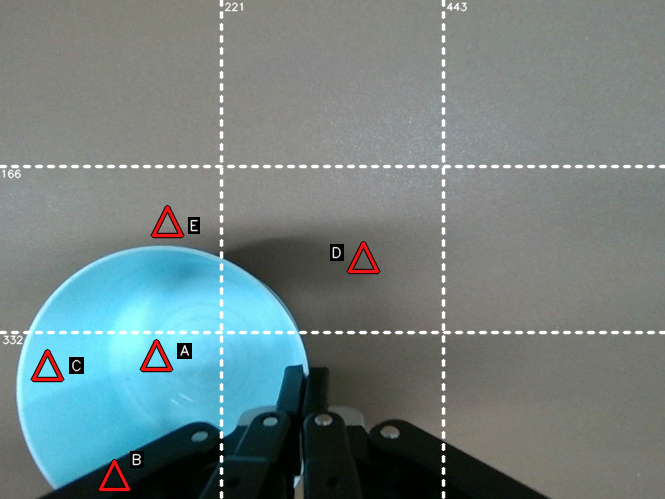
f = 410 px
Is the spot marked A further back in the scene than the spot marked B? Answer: yes
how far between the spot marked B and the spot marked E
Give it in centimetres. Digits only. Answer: 10.8
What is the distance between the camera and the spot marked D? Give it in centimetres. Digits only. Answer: 18.0
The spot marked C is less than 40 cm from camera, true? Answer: yes
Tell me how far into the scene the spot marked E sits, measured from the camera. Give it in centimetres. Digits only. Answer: 18.0
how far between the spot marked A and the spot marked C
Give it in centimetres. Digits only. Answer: 4.3
